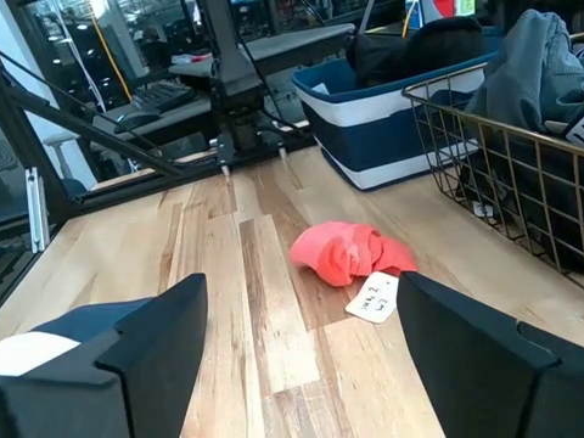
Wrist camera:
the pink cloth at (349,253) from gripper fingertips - 237 millimeters.
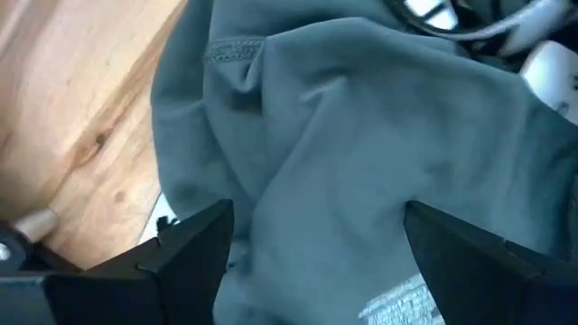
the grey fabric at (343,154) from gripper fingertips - 25 millimeters.
